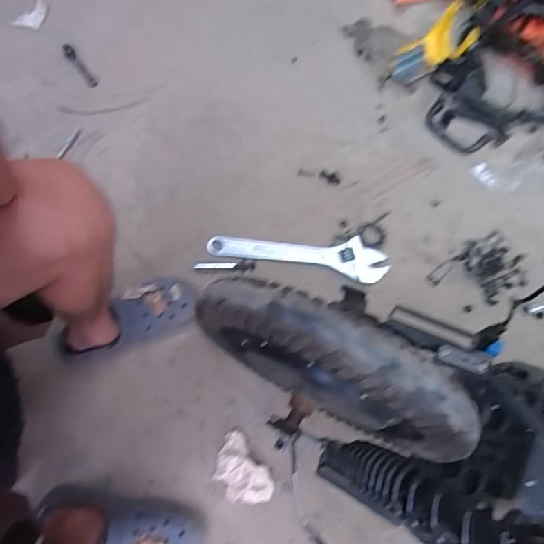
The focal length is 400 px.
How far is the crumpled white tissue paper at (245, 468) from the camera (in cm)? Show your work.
Edges: (224, 437), (270, 500)
Physical size ≈ 13.2 cm
Size in the image = √((270 - 224)² + (500 - 437)²) = 78 px
Depth = focal length × physical size / size in the image = 400 × 13.2 / 78 = 67.7 cm
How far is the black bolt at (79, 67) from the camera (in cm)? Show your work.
Edges: (63, 44), (95, 87)
Physical size ≈ 12.0 cm
Size in the image = √((95 - 63)² + (87 - 44)²) = 54 px
Depth = focal length × physical size / size in the image = 400 × 12.0 / 54 = 88.9 cm
